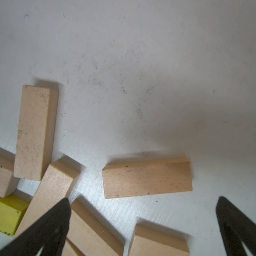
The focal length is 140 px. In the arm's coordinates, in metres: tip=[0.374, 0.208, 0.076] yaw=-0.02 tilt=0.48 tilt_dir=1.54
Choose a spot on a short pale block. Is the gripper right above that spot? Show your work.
Short pale block: pixel (146, 177)
Spot straight below the gripper: (138, 178)
Offset right in the picture: about 0.008 m
Offset up in the picture: about 0.001 m
Picture right, in the arm's axes = (cos(yaw), sin(yaw)) = (cos(-0.02), sin(-0.02)) = (1.000, -0.020)
Picture up, in the arm's axes = (-sin(yaw), cos(yaw)) = (0.020, 1.000)
Move = offset right * picture right + offset up * picture up = 0.008 * (1.000, -0.020) + 0.001 * (0.020, 1.000) = (0.008, 0.001) m
Target = tip + move = (0.374, 0.208) + (0.008, 0.001) = (0.382, 0.209) m
Distance to move = sqrt(0.008^2 + 0.001^2) = 0.008 m
Lined up (within 0.02 m)? 0.008 < 0.02, so yes
